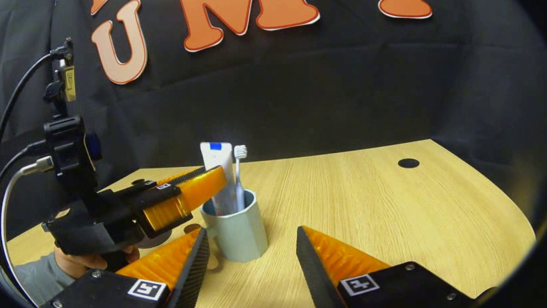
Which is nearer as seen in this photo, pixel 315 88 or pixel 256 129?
pixel 315 88

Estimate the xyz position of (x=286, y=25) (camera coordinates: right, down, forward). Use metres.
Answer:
(0.039, -0.329, 0.407)

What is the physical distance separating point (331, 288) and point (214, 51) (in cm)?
56.0

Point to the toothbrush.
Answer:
(239, 174)

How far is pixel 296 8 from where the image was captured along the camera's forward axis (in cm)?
37.6

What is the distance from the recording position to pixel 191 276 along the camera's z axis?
8.8cm

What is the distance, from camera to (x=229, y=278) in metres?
0.220

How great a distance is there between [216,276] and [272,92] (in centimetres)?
46.3

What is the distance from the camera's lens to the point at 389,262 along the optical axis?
19.2cm

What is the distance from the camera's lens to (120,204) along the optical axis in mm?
128

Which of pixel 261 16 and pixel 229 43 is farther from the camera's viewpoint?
pixel 229 43

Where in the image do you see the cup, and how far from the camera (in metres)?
(238, 230), 0.230 metres

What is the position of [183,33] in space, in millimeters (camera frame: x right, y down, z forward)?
(-229, -361, 441)

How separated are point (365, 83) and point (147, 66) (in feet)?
2.018

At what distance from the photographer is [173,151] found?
68.1cm

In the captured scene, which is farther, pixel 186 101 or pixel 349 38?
pixel 186 101

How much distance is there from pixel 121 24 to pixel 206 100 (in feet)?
1.423

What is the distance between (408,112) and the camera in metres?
0.480

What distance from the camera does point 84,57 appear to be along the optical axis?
1.643 feet
